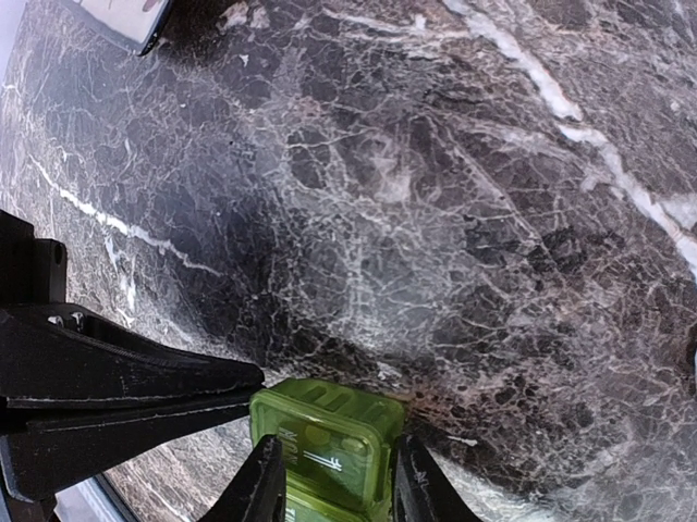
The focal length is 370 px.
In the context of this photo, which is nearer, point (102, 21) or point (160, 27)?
point (160, 27)

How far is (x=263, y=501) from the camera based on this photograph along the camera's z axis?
0.069 metres

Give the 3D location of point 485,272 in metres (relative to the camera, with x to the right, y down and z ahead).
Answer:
(0.036, 0.003, 0.087)

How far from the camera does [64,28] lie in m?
0.205

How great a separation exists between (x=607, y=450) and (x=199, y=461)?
0.169 m

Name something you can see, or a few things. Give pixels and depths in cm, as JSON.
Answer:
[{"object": "translucent green plastic pill organiser", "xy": [327, 419], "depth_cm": 8.6}]

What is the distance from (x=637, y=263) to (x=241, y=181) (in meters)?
0.119

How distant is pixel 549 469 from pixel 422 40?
0.404 ft

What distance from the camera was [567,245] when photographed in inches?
3.01

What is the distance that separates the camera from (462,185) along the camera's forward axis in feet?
0.287

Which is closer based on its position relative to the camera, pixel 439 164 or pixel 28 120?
pixel 439 164

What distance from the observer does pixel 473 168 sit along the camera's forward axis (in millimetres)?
86

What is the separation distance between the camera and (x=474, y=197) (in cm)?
8.6

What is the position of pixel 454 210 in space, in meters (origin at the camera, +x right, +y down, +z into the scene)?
(0.029, -0.013, 0.089)

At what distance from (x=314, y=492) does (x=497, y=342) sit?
0.064m

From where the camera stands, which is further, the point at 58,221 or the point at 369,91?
the point at 58,221

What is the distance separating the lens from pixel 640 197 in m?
0.066

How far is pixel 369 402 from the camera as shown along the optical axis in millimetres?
95
